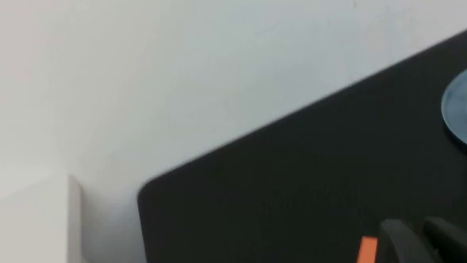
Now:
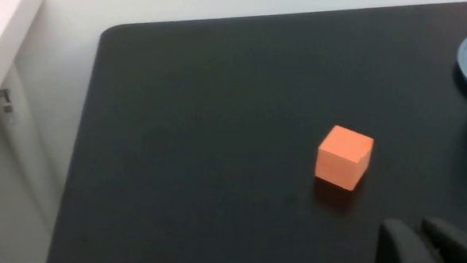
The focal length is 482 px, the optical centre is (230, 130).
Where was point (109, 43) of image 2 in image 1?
[146, 204]
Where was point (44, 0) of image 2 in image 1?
[81, 189]
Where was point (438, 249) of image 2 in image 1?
on the gripper
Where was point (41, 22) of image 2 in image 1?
[85, 205]
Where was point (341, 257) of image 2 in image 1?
out of view
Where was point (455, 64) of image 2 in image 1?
[442, 121]
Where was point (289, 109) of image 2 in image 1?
[318, 220]
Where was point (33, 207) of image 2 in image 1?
out of view
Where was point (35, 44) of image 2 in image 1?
[86, 223]
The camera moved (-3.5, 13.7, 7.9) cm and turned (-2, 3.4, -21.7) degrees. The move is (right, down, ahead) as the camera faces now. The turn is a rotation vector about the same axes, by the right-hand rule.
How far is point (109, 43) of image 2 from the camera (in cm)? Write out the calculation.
In image 1: (146, 204)
Lens distortion: small
Without the rotation = (146, 204) rotated by (2, -3.4, 21.7) degrees = (99, 146)
Disparity in y = 146 - 43 = 103 px
Pixels from centre = 146 - 130 = 16 px
Depth = (focal length · move down - pixels from centre · move ahead) / disparity = (482 · 13.7 - 16 · 7.9) / 103 = (6603.4 - 126.4) / 103 = 6477 / 103 = 62.9 cm
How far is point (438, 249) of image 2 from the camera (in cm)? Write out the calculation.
In image 1: it moves with the camera, so can't triangulate
Estimated depth ≈ 9.9 cm
